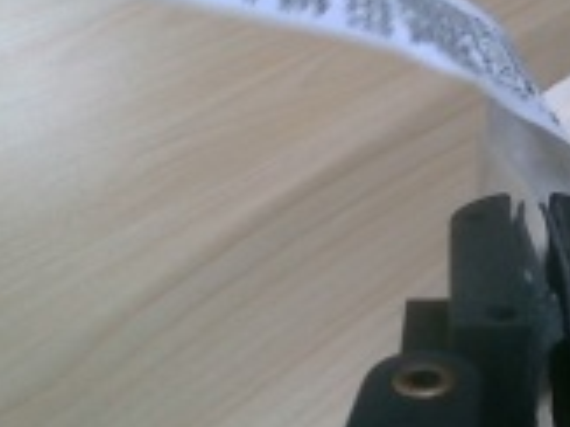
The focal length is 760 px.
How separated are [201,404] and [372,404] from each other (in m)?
0.177

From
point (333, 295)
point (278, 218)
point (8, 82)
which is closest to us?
point (333, 295)

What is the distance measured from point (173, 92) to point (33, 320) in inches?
4.53

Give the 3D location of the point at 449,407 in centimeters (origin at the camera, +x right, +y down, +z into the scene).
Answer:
(1.5, 1.7, 6.6)

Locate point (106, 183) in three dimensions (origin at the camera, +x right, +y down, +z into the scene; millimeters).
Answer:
(-61, -11, 294)

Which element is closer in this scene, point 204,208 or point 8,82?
point 204,208

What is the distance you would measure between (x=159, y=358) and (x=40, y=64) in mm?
148

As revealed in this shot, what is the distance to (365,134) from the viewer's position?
320 mm

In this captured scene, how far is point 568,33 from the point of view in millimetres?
384

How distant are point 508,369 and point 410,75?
0.288m

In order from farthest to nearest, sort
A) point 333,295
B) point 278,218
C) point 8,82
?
1. point 8,82
2. point 278,218
3. point 333,295

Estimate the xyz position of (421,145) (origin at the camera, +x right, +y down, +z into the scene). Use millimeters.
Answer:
(58, -29, 318)

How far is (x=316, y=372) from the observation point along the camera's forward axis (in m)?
0.245

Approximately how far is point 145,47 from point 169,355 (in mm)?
154

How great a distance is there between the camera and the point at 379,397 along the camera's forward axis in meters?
0.069

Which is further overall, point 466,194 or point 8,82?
point 8,82

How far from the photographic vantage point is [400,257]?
0.278 m

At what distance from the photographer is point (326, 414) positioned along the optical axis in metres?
0.236

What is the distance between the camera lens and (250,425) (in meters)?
0.233

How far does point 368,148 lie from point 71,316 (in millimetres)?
129

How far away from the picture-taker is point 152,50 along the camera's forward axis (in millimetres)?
347

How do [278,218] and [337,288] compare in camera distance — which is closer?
[337,288]

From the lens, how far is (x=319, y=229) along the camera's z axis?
0.935 ft
